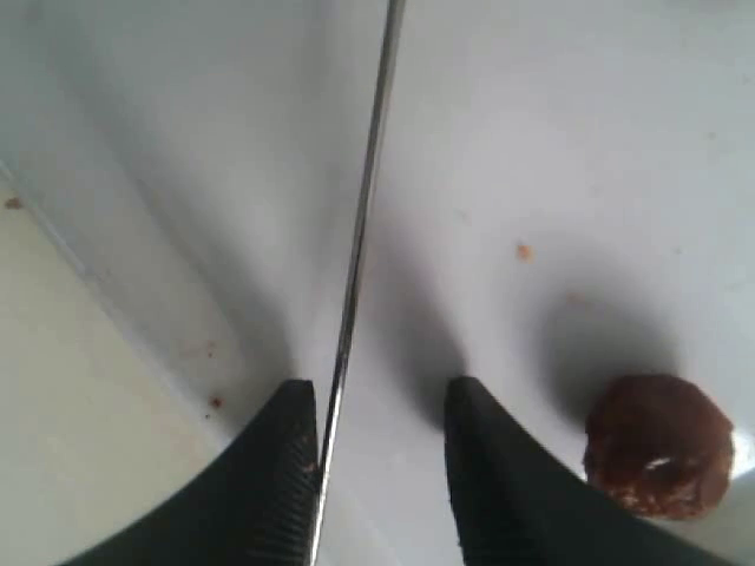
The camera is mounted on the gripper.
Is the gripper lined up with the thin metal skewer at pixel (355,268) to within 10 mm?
no

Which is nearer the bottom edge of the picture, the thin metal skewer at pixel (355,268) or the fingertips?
the fingertips

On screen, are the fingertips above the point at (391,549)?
yes

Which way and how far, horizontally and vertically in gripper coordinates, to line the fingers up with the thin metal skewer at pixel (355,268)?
left 5 mm and up 32 mm

